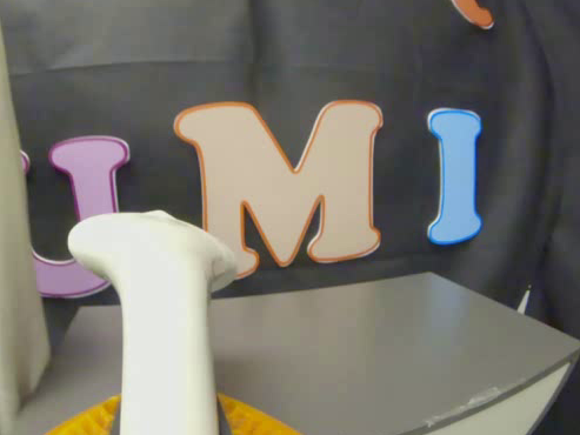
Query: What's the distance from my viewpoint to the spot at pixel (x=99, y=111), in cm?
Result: It's 51.0 centimetres away.
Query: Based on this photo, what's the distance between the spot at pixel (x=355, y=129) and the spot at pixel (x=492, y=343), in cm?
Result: Just about 45.0 centimetres.
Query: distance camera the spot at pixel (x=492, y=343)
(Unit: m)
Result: Estimated at 0.359 metres.
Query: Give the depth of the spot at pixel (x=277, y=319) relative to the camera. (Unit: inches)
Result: Approximately 17.4 inches.
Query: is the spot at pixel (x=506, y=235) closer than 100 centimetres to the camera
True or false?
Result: True
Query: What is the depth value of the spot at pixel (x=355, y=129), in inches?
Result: Roughly 25.8 inches from the viewpoint.
